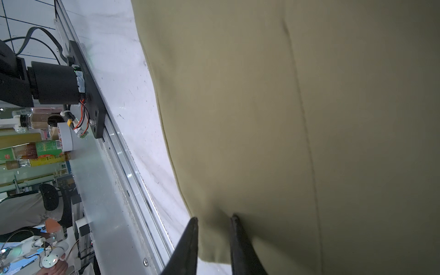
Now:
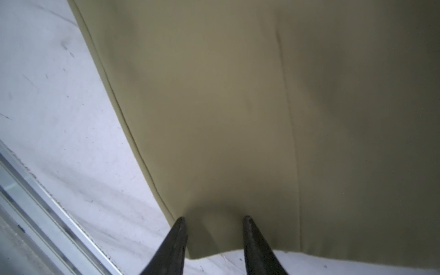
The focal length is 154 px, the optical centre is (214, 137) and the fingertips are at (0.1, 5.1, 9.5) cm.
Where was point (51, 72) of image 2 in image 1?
[139, 85]
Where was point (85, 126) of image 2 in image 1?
[154, 123]
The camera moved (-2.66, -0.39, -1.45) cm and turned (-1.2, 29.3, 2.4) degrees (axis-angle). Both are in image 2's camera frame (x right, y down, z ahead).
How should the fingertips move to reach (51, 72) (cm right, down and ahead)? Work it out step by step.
Match in image 1: (139, 85)
Lens distortion: small
With the camera's turn undone = (139, 85) rotated by (1.2, -29.3, -2.4) degrees = (-15, 57)
Shift in x = -15 - 51 = -66 px
Pixels from centre = -15 - 214 = -229 px
Depth = (focal length * move right - pixels from centre * move ahead) / shift = (154 * (-2.66) - (-229) * (-1.45)) / (-66) = (-409.64 - 332.05) / (-66) = -741.69 / (-66) = 11.2 cm
Right of the camera ≈ -11.9 cm
Down from the camera ≈ -4.4 cm
Offset = (right, down, depth) - fingertips = (-11.9, -4.4, 11.2) - (0.1, 5.1, 9.5) = (-12.0, -9.5, 1.7) cm
If I closed now, would that point be between the fingertips? no
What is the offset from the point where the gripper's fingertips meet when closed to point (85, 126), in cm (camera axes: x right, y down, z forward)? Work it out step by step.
Match in image 1: (154, 123)
Lens distortion: small
With the camera's turn undone = (154, 123) rotated by (1.2, -29.3, -2.4) degrees = (25, 118)
Shift in x = 25 - 85 = -60 px
Pixels from centre = 25 - 214 = -189 px
Depth = (focal length * move right - pixels from centre * move ahead) / shift = (154 * (-2.66) - (-189) * (-1.45)) / (-60) = (-409.64 - 274.05) / (-60) = -683.69 / (-60) = 11.4 cm
Right of the camera = (x - centre x) * depth / focal length = (85 - 214) * 11.4 / 154 = -9.5 cm
Down from the camera = (y - centre y) * depth / focal length = (126 - 137) * 11.4 / 154 = -0.8 cm
Offset = (right, down, depth) - fingertips = (-9.5, -0.8, 11.4) - (0.1, 5.1, 9.5) = (-9.6, -5.9, 1.9) cm
If I closed now, would that point be between the fingertips? no
